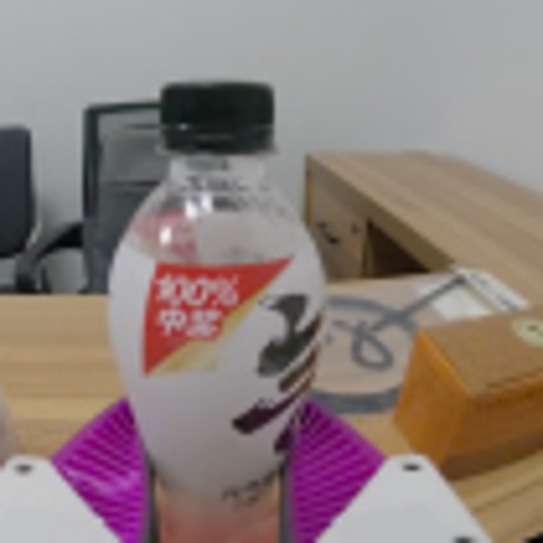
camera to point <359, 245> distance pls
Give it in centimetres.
88.8 centimetres
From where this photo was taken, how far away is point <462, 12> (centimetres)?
106.0 centimetres
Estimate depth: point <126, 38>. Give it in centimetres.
125.6 centimetres
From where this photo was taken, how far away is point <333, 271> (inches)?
41.3 inches
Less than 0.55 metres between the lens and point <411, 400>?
Yes
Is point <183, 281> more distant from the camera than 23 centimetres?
No
